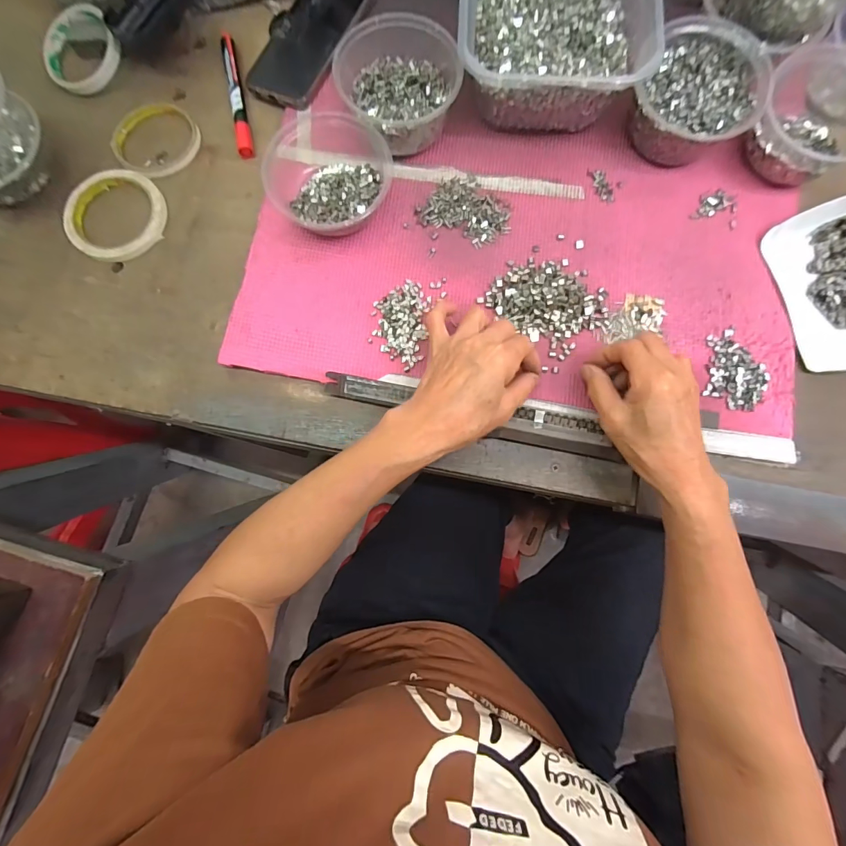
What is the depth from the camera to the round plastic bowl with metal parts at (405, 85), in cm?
39.8
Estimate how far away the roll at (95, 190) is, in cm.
41.8
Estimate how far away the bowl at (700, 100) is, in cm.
39.0
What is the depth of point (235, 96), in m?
0.429
